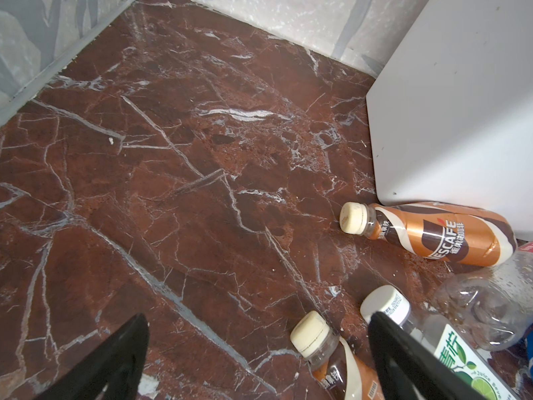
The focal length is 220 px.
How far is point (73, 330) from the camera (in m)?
0.175
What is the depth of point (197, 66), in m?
0.319
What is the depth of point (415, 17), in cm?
35.4
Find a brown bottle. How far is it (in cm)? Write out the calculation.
Location: (349, 381)
Edges: (319, 382), (351, 351)
Span in the image = √((351 - 319)² + (382 - 351)²) = 45 px
Actual span ≈ 3.3 cm
Distance from the camera = focal length × actual span / span in the image = 220 × 3.3 / 45 = 16.1 cm
